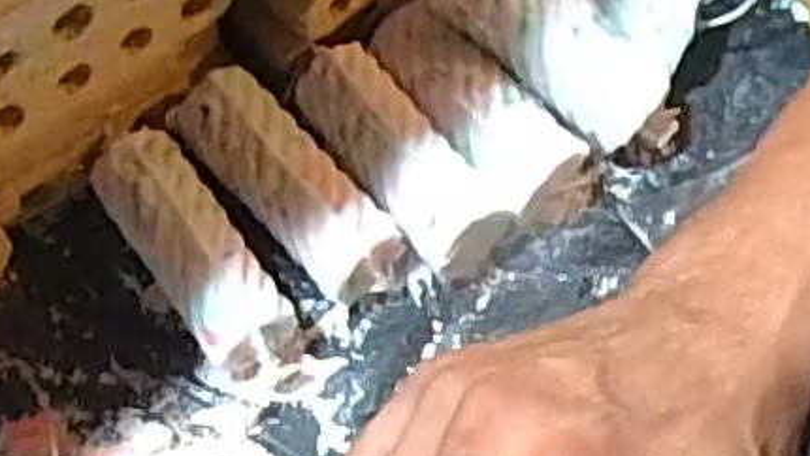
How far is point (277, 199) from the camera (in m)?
0.572
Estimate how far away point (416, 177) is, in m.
0.570
